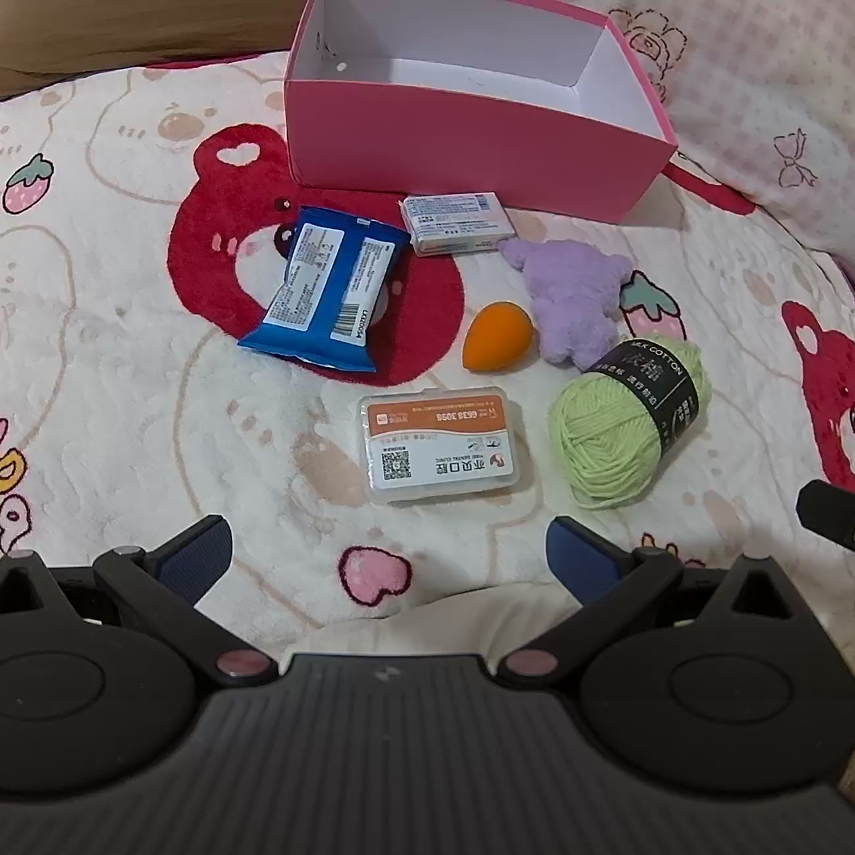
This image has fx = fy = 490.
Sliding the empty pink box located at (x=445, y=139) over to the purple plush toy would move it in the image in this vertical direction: down.
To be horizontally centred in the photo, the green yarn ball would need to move left.
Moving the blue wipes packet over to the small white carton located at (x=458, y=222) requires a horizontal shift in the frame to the right.
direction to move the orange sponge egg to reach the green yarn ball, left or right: right
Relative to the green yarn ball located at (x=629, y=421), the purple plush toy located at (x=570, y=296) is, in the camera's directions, 0.7 cm left, 8.4 cm up and 6.8 cm forward.
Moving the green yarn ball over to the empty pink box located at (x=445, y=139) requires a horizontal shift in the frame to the left.
